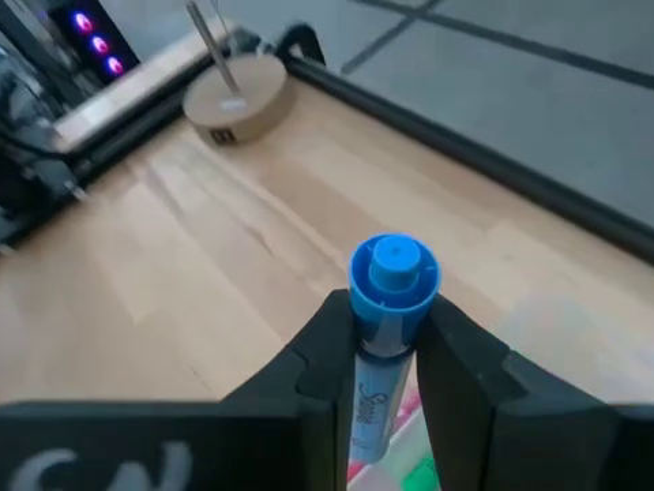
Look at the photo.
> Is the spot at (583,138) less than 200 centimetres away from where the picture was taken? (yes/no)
Yes.
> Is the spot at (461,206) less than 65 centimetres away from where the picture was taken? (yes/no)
Yes.
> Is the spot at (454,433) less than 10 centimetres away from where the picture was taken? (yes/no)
Yes.
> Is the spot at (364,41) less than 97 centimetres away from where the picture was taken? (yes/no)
No.
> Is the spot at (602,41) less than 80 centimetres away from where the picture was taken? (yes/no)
No.
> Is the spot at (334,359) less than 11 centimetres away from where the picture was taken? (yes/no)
Yes.
